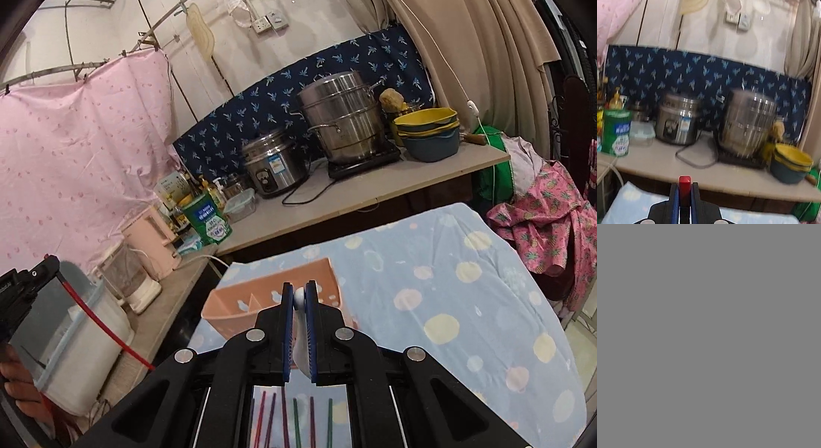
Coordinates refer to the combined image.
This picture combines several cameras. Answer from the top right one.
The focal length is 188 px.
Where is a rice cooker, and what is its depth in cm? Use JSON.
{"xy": [679, 120], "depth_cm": 95.0}
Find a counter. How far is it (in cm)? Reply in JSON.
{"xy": [715, 173], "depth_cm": 82.3}
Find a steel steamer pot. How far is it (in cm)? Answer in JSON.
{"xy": [748, 123], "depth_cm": 85.1}
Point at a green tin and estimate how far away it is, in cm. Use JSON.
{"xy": [617, 132], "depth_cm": 72.4}
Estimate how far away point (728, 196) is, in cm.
83.0
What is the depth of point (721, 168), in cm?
87.8
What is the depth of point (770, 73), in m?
1.105
